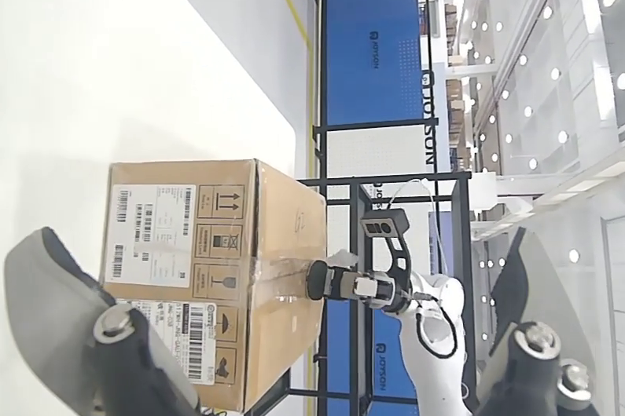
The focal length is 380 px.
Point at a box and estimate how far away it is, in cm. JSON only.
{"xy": [211, 248], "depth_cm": 35.1}
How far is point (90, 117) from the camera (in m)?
0.361
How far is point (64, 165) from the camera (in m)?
0.334
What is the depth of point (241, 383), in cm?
33.8
